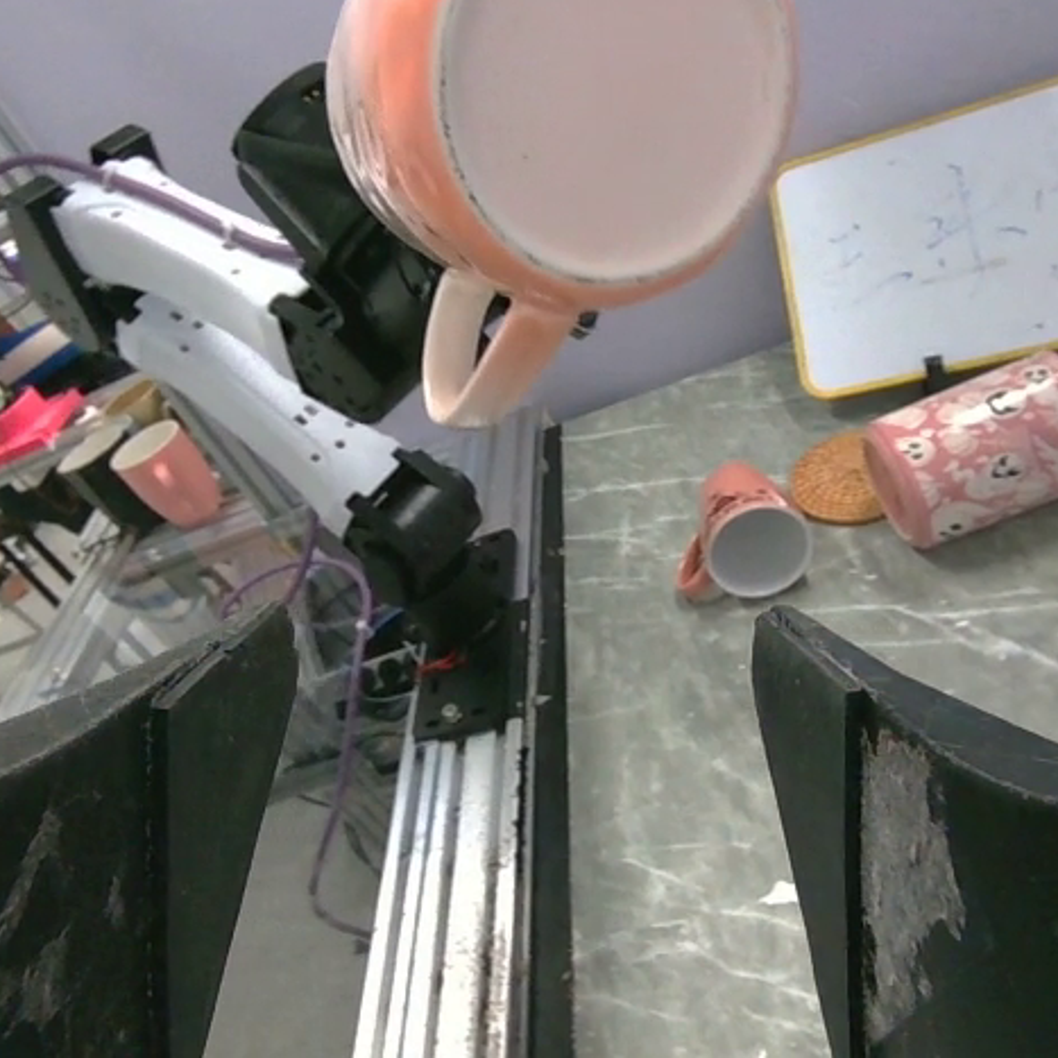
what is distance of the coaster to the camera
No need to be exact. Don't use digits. twenty-five inches
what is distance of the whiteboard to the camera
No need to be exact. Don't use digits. twenty-six inches
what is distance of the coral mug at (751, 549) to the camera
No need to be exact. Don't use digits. twenty-three inches
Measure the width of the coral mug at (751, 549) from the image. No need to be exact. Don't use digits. three inches
